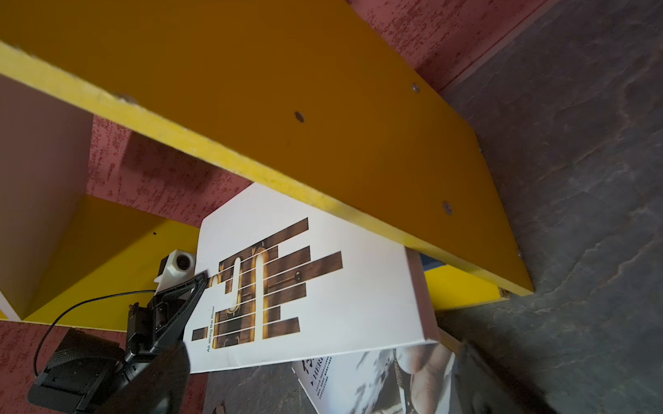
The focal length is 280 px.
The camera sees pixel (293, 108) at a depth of 0.134 metres.
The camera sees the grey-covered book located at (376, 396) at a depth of 0.307 metres.
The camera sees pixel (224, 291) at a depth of 0.284 metres.
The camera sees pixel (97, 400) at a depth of 0.314 metres.
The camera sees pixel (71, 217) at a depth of 0.430 metres.
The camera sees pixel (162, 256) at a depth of 0.513 metres.
